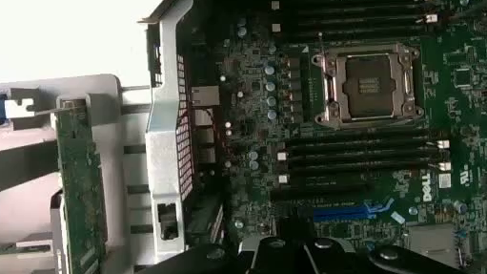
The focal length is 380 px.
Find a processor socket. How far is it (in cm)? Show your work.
Location: (368, 85)
Edge pixels: (324, 89), (413, 82)
Apparent size = √((413 - 324)² + (89 - 82)²) = 89 px
Actual size ≈ 8.5 cm
Depth = focal length × actual size / apparent size = 380 × 8.5 / 89 = 36.3 cm
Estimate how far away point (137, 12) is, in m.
0.208
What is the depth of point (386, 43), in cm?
35.5
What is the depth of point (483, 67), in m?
0.358
